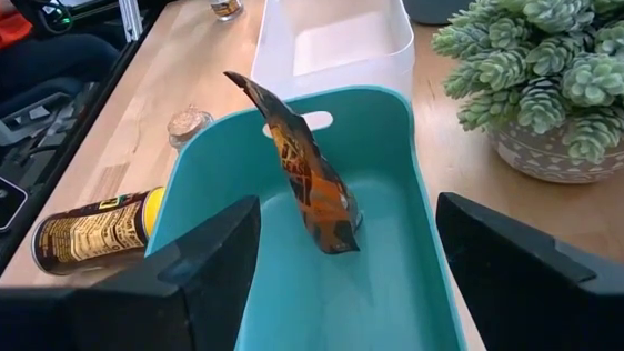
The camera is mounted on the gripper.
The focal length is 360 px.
Distance from the claw tips to the teal tray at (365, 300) is estimated at 12.8 cm.
